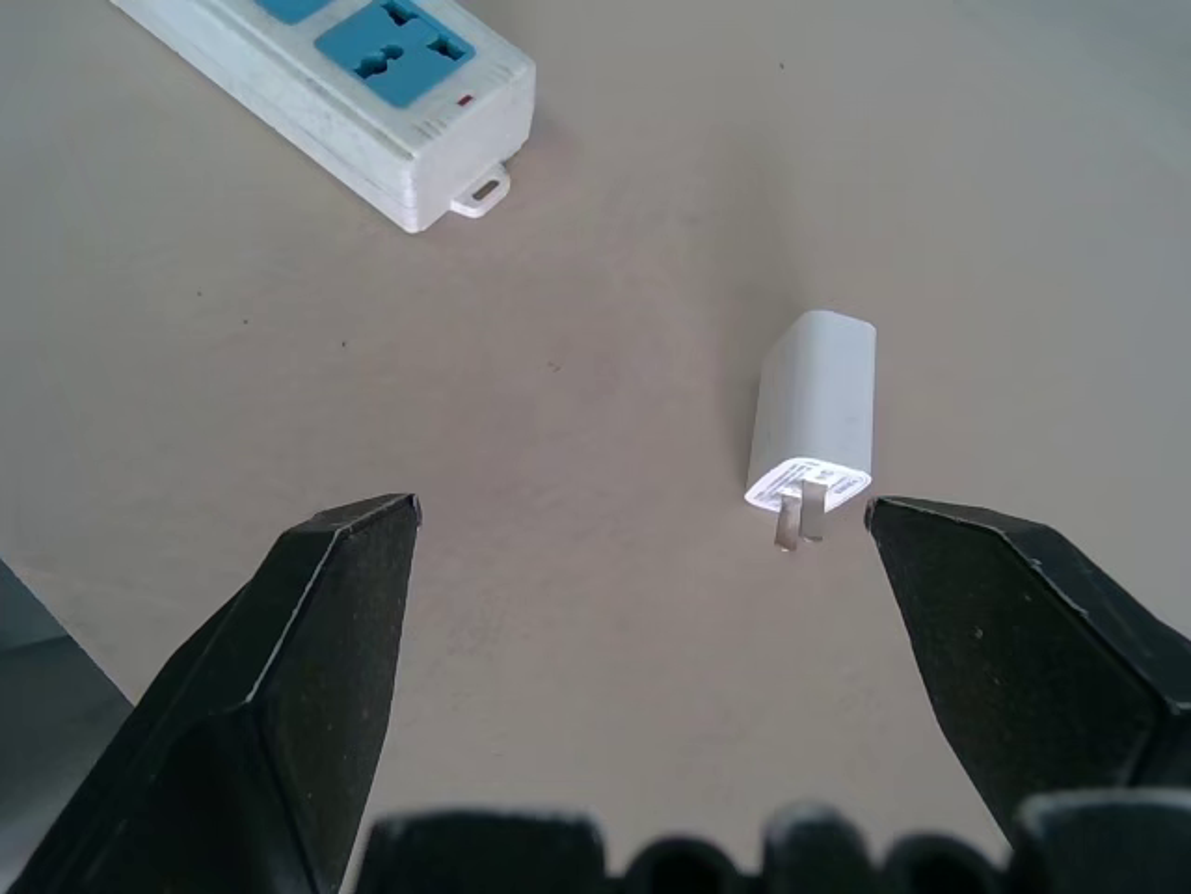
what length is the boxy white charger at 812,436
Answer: 6.6 centimeters
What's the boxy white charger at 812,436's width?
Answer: 3.6 centimeters
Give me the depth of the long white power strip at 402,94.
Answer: 20.6 centimeters
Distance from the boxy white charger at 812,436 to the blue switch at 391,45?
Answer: 16.3 centimeters
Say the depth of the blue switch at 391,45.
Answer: 21.1 centimeters
